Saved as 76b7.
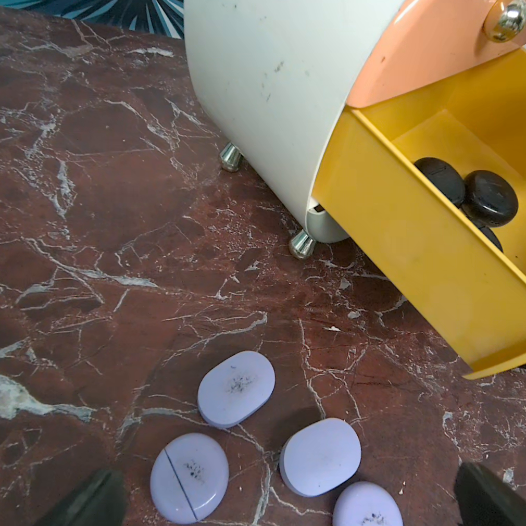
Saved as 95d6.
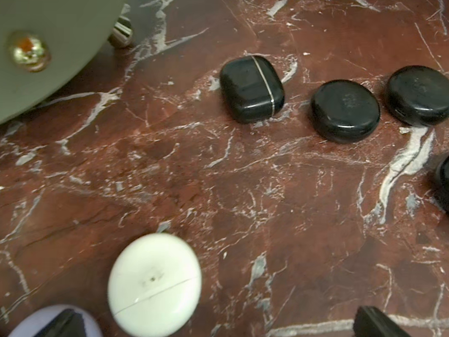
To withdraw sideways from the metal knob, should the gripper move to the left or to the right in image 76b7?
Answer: Left
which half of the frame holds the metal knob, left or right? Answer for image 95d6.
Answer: Left
